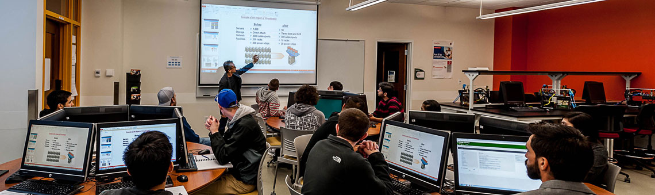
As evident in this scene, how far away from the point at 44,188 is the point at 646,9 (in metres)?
8.51

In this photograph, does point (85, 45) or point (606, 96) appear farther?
point (606, 96)

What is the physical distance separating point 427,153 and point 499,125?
0.60m

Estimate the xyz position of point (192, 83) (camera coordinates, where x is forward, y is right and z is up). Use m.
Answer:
(6.93, -2.28, 0.23)

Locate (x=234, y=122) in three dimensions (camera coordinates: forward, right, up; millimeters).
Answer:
(2889, -654, -174)

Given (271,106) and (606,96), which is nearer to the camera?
(271,106)

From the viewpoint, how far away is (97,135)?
7.54ft

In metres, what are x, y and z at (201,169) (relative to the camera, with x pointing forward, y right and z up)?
(2.66, -0.82, -0.47)

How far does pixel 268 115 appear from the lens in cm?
566

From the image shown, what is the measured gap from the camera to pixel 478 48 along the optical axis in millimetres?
8859

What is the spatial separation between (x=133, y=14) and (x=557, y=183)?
6551mm

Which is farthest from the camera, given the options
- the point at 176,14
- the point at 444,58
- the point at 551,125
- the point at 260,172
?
the point at 444,58

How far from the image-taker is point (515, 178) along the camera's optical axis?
6.77 ft

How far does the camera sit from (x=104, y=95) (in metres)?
6.34

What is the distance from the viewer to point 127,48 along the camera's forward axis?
6.52m

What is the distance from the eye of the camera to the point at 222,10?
22.3 feet

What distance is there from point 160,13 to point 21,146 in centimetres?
322

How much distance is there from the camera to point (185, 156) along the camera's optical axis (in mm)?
2617

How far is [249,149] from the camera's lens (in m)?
2.85

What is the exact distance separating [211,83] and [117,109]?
388cm

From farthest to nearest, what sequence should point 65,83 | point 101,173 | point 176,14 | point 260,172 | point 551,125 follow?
point 176,14 > point 65,83 > point 260,172 > point 101,173 > point 551,125

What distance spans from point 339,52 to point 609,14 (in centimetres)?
495

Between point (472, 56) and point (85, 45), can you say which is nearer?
point (85, 45)
